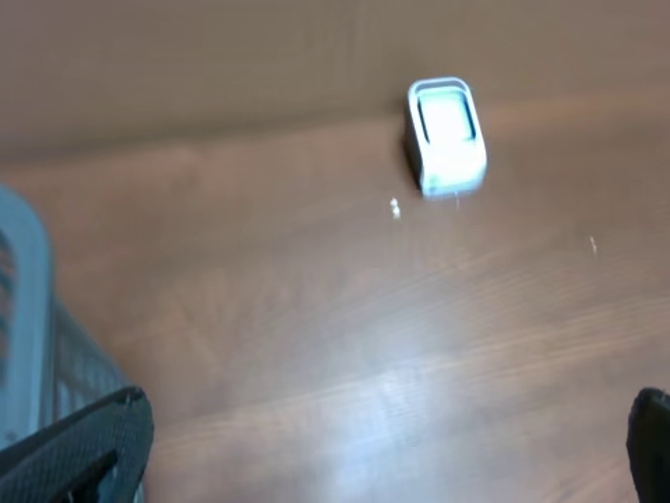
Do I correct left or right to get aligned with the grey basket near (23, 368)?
left

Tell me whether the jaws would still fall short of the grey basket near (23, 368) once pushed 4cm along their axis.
Yes

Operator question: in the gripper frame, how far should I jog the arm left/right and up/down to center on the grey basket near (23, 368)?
Left: 17.1cm, down: 7.1cm

